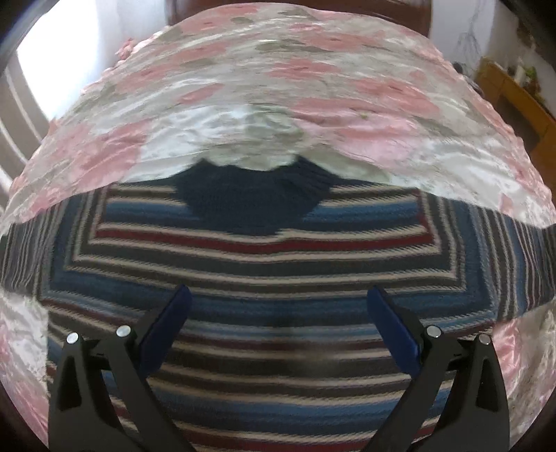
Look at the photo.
Work out which of pixel [387, 236] and pixel [403, 146] is closer to the camera.
Pixel [387, 236]

Work out which of pixel [359, 354] and pixel [380, 277] is closer to the camera.
Pixel [359, 354]

Work out which of pixel [348, 217] and pixel [204, 171] is closer to the camera.
Pixel [348, 217]

40cm — is pixel [364, 329] closer than that to the camera?
Yep

what is distance between pixel [364, 329] and pixel [380, 277]
Use centimeters.
5.1cm

How much is the distance from pixel [387, 236] to pixel [204, 171]? Use centimeters.
22.5cm

